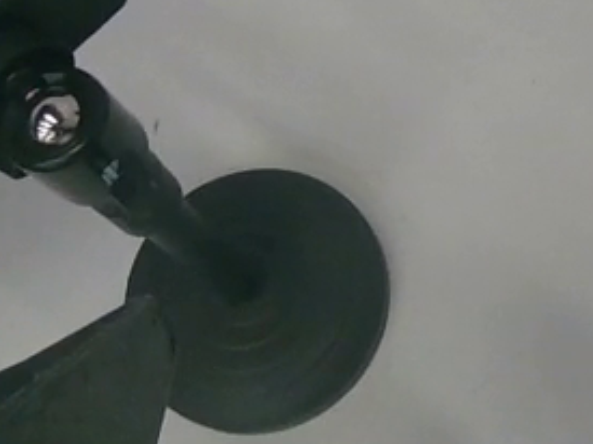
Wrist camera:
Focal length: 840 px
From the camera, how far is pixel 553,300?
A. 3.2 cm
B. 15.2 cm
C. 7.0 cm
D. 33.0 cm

D

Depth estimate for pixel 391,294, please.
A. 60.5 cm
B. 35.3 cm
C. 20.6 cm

B

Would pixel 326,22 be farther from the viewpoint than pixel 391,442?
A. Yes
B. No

A

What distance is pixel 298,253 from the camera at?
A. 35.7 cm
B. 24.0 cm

A

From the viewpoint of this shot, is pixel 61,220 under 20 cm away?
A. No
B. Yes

A

